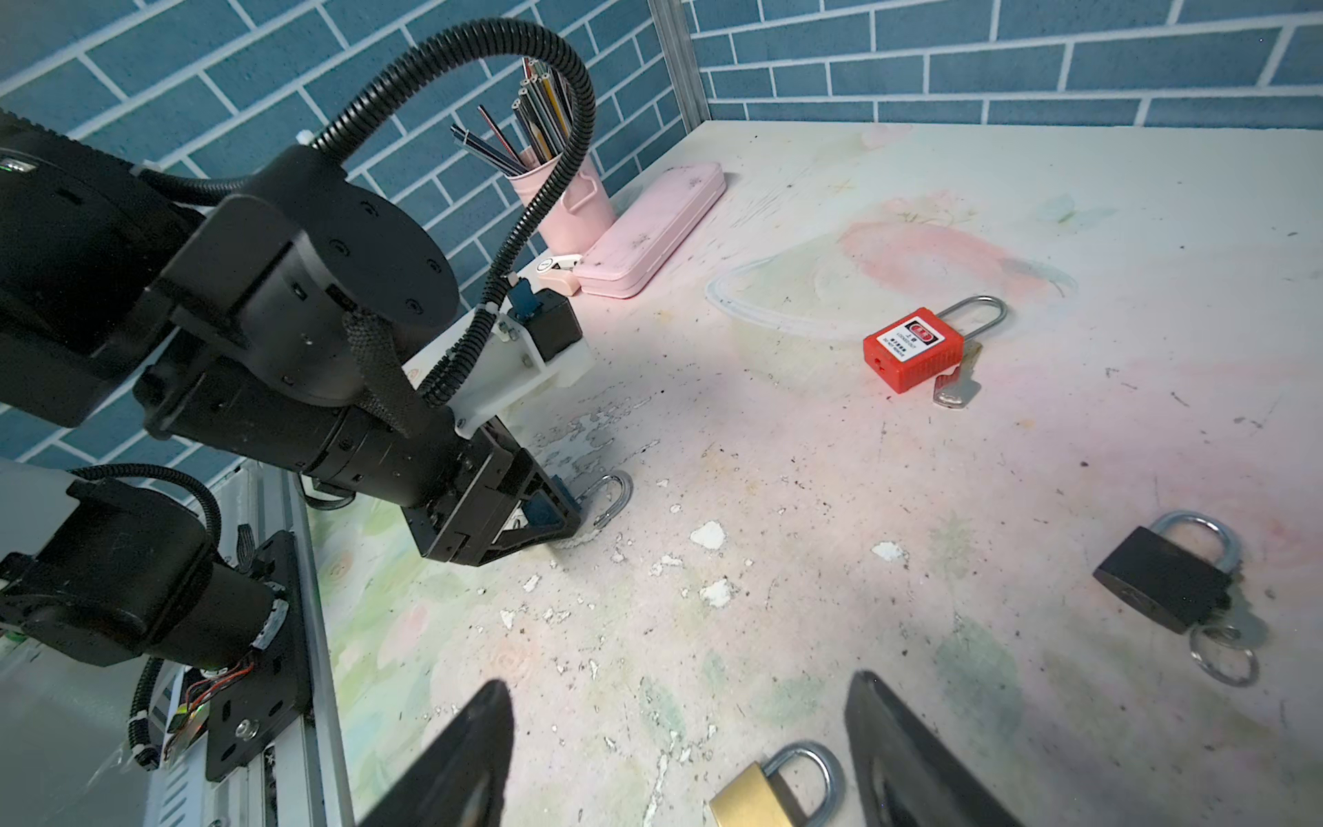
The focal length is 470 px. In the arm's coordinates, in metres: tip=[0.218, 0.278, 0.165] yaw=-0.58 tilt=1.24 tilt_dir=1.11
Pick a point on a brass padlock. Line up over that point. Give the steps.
Brass padlock: at (759, 798)
Spot straight below the gripper: (792, 804)
Gap right in the picture ~ -0.012 m
Gap up in the picture ~ 0.002 m
Picture right, in the arm's axes = (cos(yaw), sin(yaw)) = (cos(-0.58), sin(-0.58)) = (0.836, -0.548)
Picture up, in the arm's axes = (-sin(yaw), cos(yaw)) = (0.548, 0.836)
Move = gap right * picture right + gap up * picture up = -0.012 * (0.836, -0.548) + 0.002 * (0.548, 0.836) = (-0.009, 0.008) m
New position = tip + move = (0.218, 0.278) + (-0.009, 0.008) = (0.209, 0.286) m
Length of the move = sqrt((-0.009)**2 + 0.008**2) = 0.012 m
Lined up already (within 0.02 m)? 0.012 < 0.02, so yes
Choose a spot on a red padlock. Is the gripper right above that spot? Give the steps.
Red padlock: at (910, 350)
Spot straight below the gripper: (792, 804)
Gap right in the picture ~ 0.118 m
Gap up in the picture ~ 0.207 m
Picture right, in the arm's axes = (cos(yaw), sin(yaw)) = (cos(-0.58), sin(-0.58)) = (0.836, -0.548)
Picture up, in the arm's axes = (-sin(yaw), cos(yaw)) = (0.548, 0.836)
Move = gap right * picture right + gap up * picture up = 0.118 * (0.836, -0.548) + 0.207 * (0.548, 0.836) = (0.212, 0.108) m
New position = tip + move = (0.218, 0.278) + (0.212, 0.108) = (0.430, 0.386) m
Length of the move = sqrt(0.212**2 + 0.108**2) = 0.238 m
Lined up (within 0.02 m)? 0.238 >= 0.02, so no
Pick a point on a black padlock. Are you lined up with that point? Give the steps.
Black padlock: at (1163, 583)
Spot straight below the gripper: (792, 804)
Gap right in the picture ~ 0.165 m
Gap up in the picture ~ 0.058 m
Picture right, in the arm's axes = (cos(yaw), sin(yaw)) = (cos(-0.58), sin(-0.58)) = (0.836, -0.548)
Picture up, in the arm's axes = (-sin(yaw), cos(yaw)) = (0.548, 0.836)
Move = gap right * picture right + gap up * picture up = 0.165 * (0.836, -0.548) + 0.058 * (0.548, 0.836) = (0.170, -0.042) m
New position = tip + move = (0.218, 0.278) + (0.170, -0.042) = (0.388, 0.236) m
Length of the move = sqrt(0.170**2 + (-0.042)**2) = 0.175 m
Lined up (within 0.02 m)? 0.175 >= 0.02, so no
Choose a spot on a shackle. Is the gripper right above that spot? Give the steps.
Shackle: at (615, 493)
Spot straight below the gripper: (792, 804)
Gap right in the picture ~ -0.094 m
Gap up in the picture ~ 0.173 m
Picture right, in the arm's axes = (cos(yaw), sin(yaw)) = (cos(-0.58), sin(-0.58)) = (0.836, -0.548)
Picture up, in the arm's axes = (-sin(yaw), cos(yaw)) = (0.548, 0.836)
Move = gap right * picture right + gap up * picture up = -0.094 * (0.836, -0.548) + 0.173 * (0.548, 0.836) = (0.016, 0.196) m
New position = tip + move = (0.218, 0.278) + (0.016, 0.196) = (0.234, 0.474) m
Length of the move = sqrt(0.016**2 + 0.196**2) = 0.197 m
Lined up (within 0.02 m)? 0.197 >= 0.02, so no
